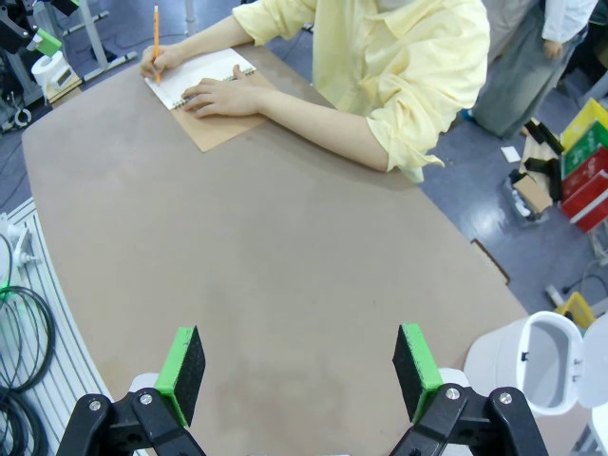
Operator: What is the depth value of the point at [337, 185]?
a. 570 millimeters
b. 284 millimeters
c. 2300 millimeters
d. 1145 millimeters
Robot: a.
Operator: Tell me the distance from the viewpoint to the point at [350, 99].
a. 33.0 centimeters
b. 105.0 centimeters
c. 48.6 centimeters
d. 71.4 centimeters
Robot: d.
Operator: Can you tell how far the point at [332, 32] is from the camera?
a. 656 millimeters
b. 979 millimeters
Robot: a.
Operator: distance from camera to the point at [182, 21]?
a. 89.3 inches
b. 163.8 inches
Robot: a.
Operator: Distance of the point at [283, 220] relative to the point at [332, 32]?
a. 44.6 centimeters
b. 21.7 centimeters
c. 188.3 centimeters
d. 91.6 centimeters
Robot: a.
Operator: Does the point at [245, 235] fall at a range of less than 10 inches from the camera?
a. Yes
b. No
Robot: b.
